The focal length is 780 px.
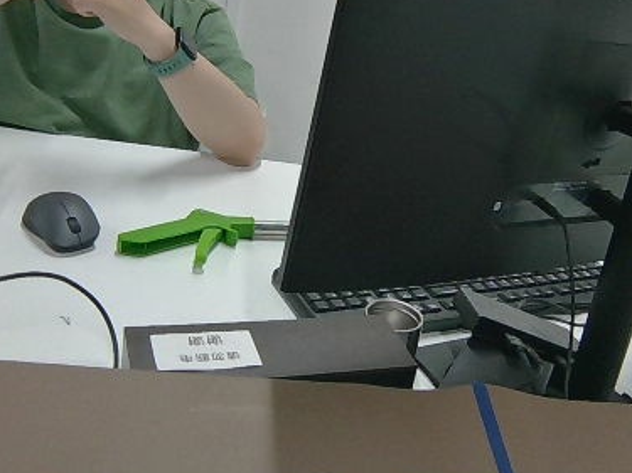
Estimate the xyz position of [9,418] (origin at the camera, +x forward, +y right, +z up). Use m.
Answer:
(0.483, -0.178, -0.106)

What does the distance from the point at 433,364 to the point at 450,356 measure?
0.025 metres

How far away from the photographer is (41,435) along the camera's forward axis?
473 mm

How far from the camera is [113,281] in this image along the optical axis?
2.739 ft

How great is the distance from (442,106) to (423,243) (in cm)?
11.9

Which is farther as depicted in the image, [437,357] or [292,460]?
[437,357]

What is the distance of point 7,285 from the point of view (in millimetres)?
800

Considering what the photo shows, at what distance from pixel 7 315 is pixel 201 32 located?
2.044ft

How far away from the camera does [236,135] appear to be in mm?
1122

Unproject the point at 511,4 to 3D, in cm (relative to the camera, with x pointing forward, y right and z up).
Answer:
(53.5, 13.8, 16.5)

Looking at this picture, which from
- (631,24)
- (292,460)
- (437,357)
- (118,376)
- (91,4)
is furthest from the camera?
(91,4)

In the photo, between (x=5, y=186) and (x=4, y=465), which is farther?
(x=5, y=186)

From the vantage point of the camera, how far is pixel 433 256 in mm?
635

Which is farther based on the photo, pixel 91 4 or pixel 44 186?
pixel 44 186

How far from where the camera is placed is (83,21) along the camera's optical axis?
119.8 cm

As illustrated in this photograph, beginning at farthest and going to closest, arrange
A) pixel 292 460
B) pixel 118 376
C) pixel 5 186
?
pixel 5 186, pixel 118 376, pixel 292 460

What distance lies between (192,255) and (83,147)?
33.2cm

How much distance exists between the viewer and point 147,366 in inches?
23.85

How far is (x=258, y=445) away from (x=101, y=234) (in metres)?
0.496

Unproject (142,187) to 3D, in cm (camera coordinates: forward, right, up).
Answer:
(104.8, -22.6, 6.5)

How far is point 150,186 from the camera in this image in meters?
1.057

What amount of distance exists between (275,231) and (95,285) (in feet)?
0.787

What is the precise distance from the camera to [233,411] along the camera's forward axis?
515 mm
